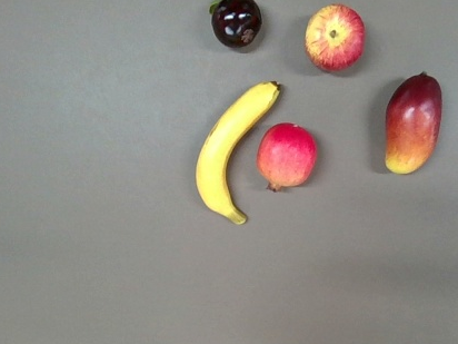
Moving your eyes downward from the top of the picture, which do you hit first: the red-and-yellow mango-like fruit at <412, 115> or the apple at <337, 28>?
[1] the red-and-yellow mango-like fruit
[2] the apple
[2]
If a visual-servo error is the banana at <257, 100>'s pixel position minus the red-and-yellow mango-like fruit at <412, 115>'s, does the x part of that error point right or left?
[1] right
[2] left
[2]
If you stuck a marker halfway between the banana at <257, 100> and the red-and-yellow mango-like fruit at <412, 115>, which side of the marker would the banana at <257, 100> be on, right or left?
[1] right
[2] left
[2]
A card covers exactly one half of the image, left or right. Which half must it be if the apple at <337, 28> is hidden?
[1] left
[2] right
[2]
